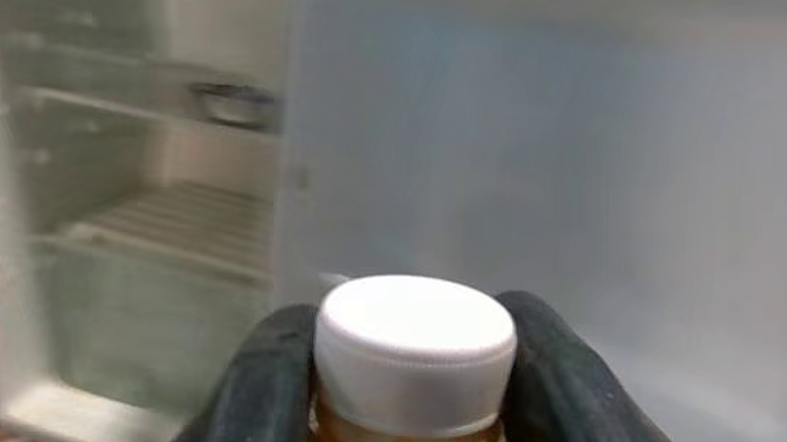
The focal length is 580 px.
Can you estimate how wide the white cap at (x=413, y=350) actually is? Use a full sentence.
The real-world width of the white cap at (x=413, y=350) is close to 2.6 centimeters.
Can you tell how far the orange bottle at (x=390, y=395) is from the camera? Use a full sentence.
The estimated depth of the orange bottle at (x=390, y=395) from the camera is 7.2 centimeters.
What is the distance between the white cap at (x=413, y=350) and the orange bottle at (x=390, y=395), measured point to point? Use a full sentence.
The estimated distance from the orange bottle at (x=390, y=395) to the white cap at (x=413, y=350) is 0.7 centimeters.
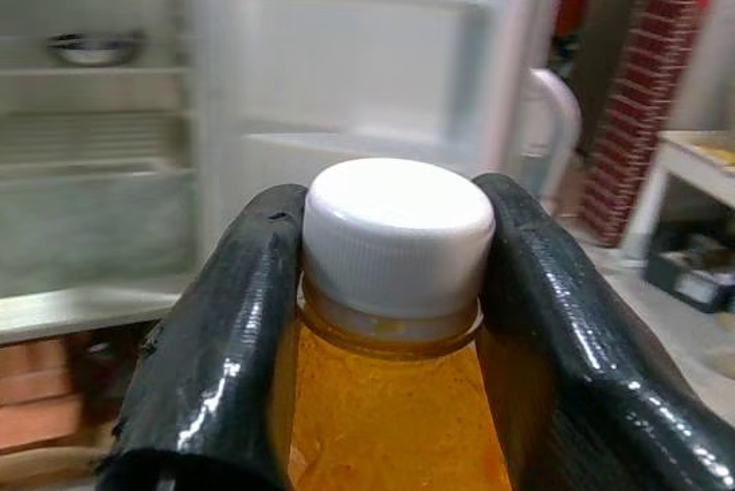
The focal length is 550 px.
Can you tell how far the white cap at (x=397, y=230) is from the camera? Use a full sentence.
The estimated depth of the white cap at (x=397, y=230) from the camera is 7.3 centimeters.
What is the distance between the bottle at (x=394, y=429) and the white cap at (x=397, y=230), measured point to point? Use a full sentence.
The estimated distance from the white cap at (x=397, y=230) to the bottle at (x=394, y=429) is 3.6 centimeters.
